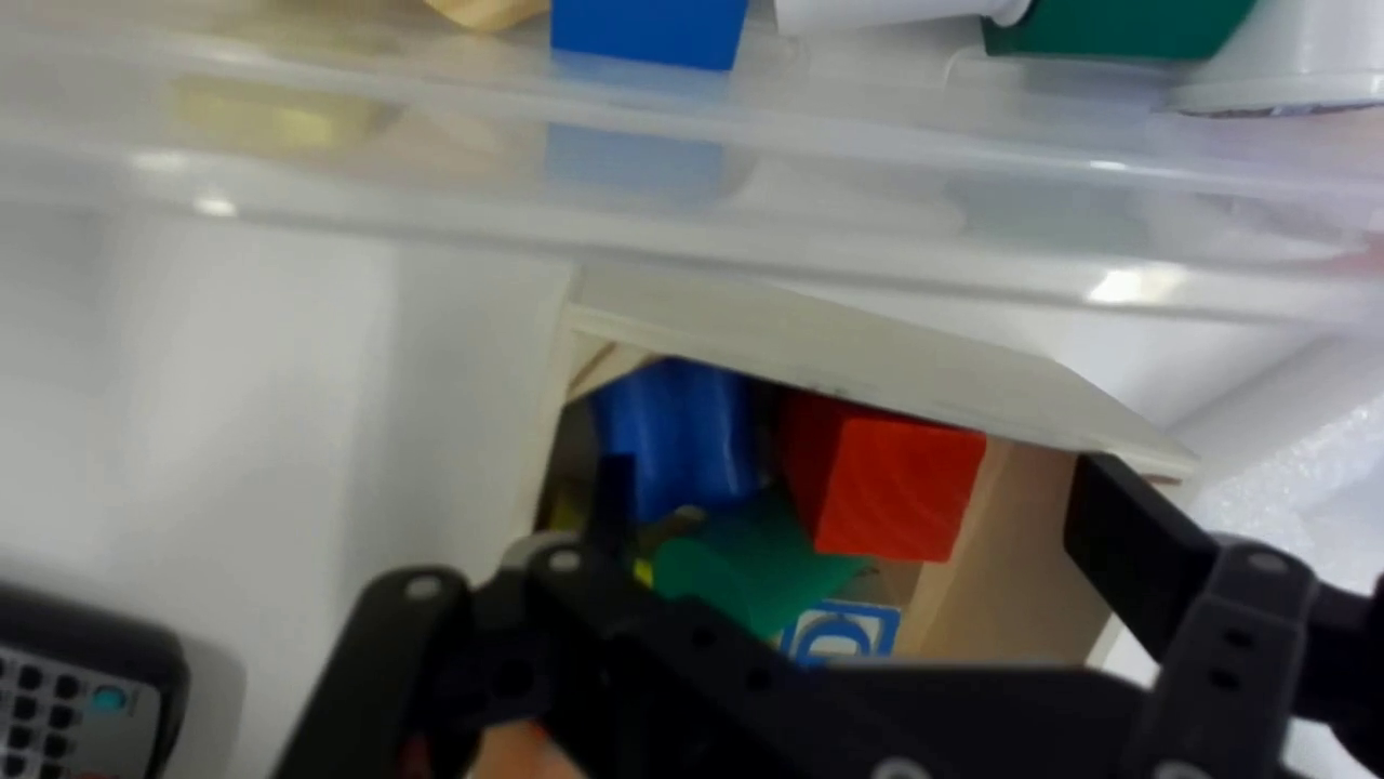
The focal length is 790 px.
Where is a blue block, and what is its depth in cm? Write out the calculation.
Location: (631, 39)
Opposite edges: (551, 35), (740, 35)
Size in pixels = 740 - 551 = 189 px
Physical size ≈ 3.6 cm
Distance from the camera = focal length · physical size / size in pixels = 790 · 3.6 / 189 = 15.0 cm
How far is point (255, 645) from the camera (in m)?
0.224
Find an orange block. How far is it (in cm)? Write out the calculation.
Location: (881, 469)
Opposite edges: (782, 465), (965, 507)
Size in pixels = √((965 - 782)² + (507 - 465)²) = 188 px
Physical size ≈ 3.4 cm
Distance from the camera = focal length · physical size / size in pixels = 790 · 3.4 / 188 = 14.3 cm
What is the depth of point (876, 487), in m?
0.139
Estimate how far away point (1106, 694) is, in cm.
9.1
